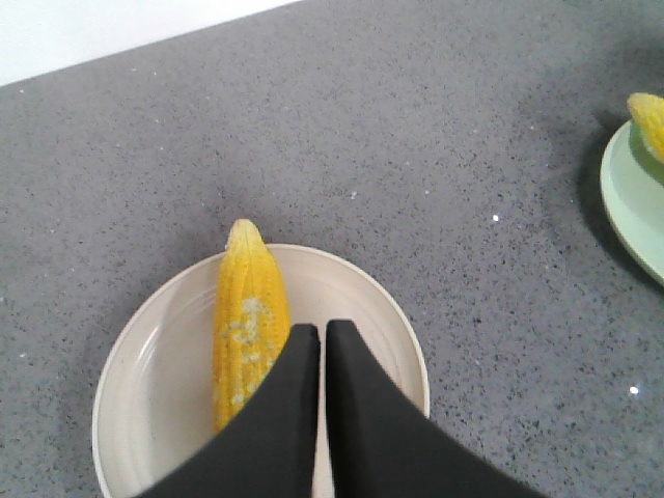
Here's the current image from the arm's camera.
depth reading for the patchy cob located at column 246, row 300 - 30.4 cm
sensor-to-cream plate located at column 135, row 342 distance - 32.9 cm
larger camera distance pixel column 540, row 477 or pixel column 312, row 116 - pixel column 312, row 116
